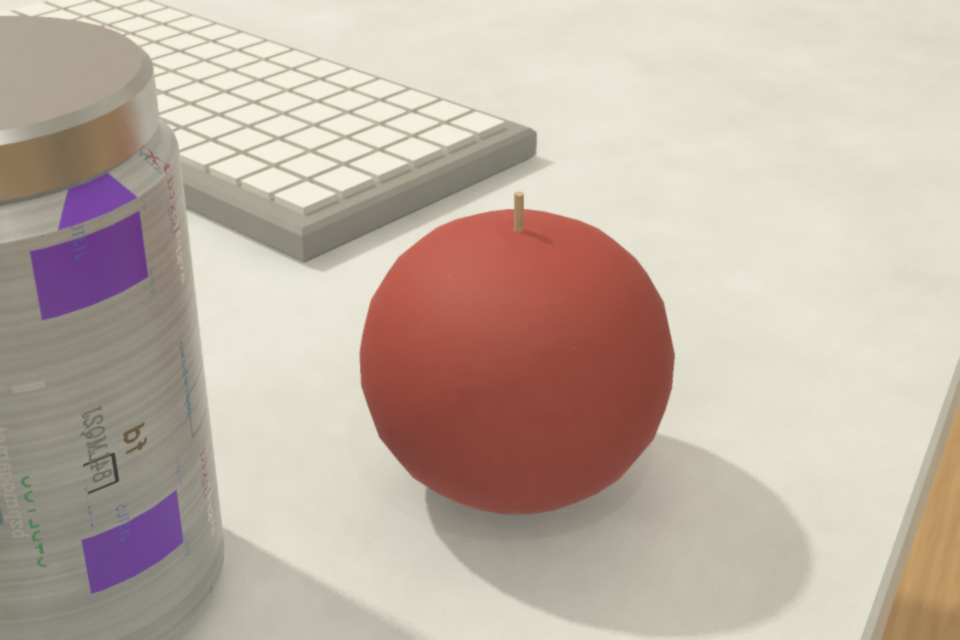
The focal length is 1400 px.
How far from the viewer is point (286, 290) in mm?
490

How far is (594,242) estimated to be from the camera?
35.9cm

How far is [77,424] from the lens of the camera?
289mm

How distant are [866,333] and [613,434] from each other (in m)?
0.15

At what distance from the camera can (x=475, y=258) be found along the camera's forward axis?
0.35 metres

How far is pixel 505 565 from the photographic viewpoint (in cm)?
36.3

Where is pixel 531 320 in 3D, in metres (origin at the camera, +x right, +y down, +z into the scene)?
(0.012, 0.000, 0.337)

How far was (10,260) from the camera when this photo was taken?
266mm

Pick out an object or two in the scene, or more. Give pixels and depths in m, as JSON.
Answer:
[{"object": "keyboard", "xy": [299, 130], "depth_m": 0.573}]

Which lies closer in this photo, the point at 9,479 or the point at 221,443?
the point at 9,479

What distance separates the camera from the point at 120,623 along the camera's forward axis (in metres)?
0.32

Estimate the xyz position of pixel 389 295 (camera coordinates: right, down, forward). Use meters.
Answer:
(-0.023, -0.006, 0.357)

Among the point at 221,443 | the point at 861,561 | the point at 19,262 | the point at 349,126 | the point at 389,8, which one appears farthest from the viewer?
the point at 389,8

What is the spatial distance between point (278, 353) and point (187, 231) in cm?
14.4

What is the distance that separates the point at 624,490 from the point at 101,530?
0.15m

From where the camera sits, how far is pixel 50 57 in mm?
294

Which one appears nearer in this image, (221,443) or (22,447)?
(22,447)

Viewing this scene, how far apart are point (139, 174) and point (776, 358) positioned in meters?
0.24
